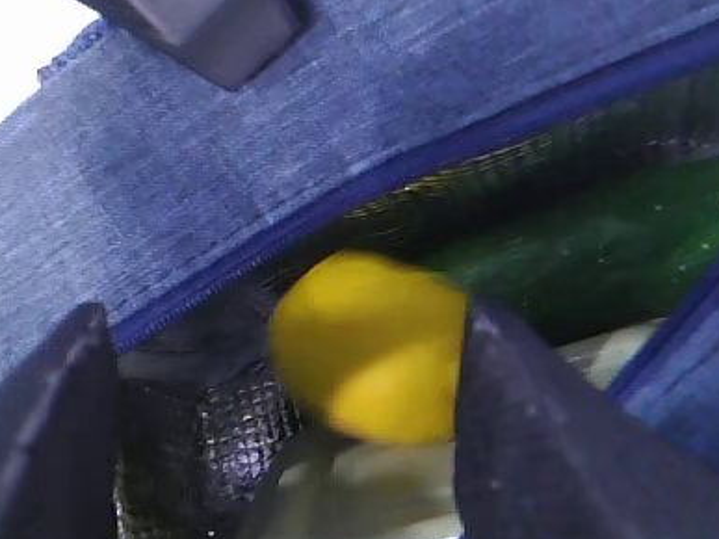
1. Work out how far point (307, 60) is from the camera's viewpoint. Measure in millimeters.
The camera is 149 millimeters from point (307, 60).
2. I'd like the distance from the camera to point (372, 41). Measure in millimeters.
144 millimeters from the camera.
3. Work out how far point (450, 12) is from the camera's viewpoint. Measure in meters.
It's about 0.137 meters away.
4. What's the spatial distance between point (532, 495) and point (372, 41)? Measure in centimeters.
Straight line: 7.9 centimeters.
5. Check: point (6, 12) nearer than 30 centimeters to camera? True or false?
false
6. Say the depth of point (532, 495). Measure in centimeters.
Close to 9.3 centimeters.
